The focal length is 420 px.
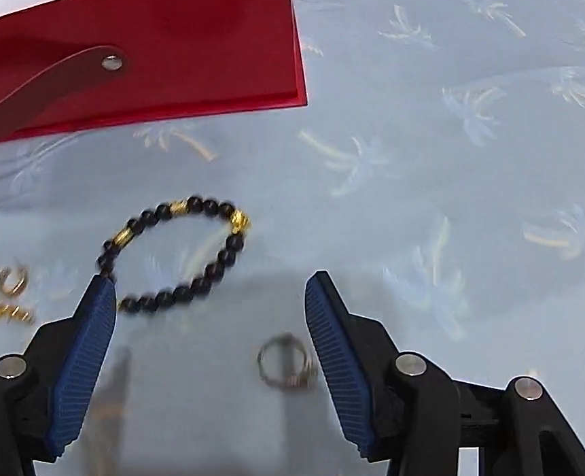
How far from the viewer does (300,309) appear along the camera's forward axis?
0.565 ft

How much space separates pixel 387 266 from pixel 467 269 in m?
0.037

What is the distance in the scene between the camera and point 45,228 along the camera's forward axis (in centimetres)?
19.7

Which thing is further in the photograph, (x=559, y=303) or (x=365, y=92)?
(x=365, y=92)

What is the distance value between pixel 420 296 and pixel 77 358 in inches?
5.30

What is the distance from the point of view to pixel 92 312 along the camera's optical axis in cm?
9.5

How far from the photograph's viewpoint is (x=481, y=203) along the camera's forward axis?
19.1 centimetres

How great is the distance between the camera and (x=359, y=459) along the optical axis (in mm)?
141

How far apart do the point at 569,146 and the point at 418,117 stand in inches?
3.83

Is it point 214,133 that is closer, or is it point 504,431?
point 504,431

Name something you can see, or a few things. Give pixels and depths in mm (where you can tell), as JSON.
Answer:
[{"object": "red box", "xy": [142, 57], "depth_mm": 190}, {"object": "silver ring", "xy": [285, 366]}, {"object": "black bead bracelet", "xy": [183, 261]}]

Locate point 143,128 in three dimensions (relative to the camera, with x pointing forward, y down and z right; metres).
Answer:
(0.228, -0.063, -0.086)

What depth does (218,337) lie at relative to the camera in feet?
0.550

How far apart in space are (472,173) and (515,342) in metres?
0.087

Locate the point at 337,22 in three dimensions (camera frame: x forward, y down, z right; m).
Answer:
(0.268, -0.148, 0.037)

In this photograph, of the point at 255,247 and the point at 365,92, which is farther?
the point at 365,92

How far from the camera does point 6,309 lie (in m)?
0.172

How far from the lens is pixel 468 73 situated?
0.237 m
